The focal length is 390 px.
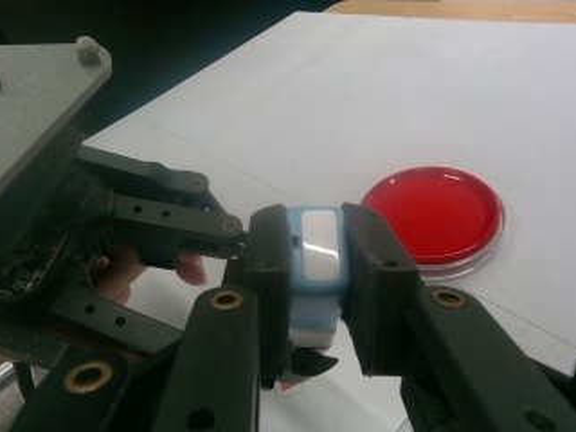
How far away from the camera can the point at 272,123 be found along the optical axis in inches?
14.74

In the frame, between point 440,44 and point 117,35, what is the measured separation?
2.615ft

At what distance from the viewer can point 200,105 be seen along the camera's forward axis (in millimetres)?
443

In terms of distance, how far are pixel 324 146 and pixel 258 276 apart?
261 mm

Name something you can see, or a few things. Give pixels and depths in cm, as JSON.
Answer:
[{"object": "small blue-and-white block", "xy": [314, 270], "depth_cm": 8.9}]

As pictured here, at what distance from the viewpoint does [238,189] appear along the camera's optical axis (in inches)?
12.39

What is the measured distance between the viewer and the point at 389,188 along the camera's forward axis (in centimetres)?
24.8

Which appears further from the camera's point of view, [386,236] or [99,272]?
[99,272]

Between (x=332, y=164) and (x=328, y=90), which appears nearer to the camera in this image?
(x=332, y=164)

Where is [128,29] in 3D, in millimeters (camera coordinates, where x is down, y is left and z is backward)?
(-440, 376, -906)

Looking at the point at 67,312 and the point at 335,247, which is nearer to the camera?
the point at 335,247

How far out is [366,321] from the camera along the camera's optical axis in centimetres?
8.0

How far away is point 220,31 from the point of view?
0.96 m

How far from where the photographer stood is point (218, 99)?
441 mm

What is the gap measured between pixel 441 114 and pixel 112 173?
0.856 ft

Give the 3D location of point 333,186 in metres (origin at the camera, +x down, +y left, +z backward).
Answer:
(-0.022, -0.033, -0.286)

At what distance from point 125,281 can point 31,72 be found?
0.11m

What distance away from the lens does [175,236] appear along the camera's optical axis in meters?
0.14
